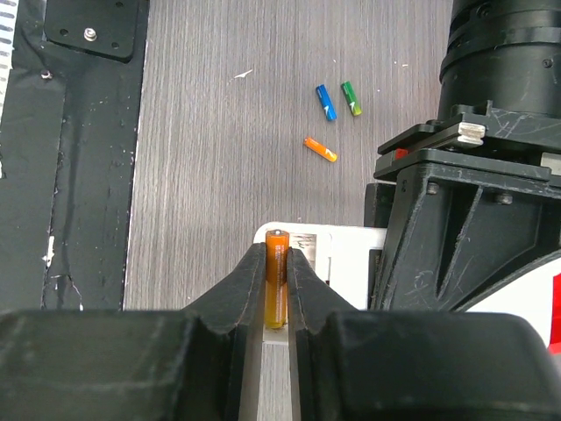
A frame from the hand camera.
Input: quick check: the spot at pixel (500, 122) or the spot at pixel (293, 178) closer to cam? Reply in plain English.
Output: The spot at pixel (500, 122) sits closer.
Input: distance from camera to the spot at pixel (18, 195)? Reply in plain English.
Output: It's about 277mm away.
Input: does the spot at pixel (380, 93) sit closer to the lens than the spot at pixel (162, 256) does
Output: no
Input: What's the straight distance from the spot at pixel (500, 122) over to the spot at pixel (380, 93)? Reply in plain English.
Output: About 356mm apart.
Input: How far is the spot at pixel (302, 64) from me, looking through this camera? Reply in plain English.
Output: Estimated at 401mm.
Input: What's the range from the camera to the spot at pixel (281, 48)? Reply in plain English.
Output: That's 392mm.
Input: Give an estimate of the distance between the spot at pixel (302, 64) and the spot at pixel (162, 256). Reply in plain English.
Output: Estimated: 266mm.
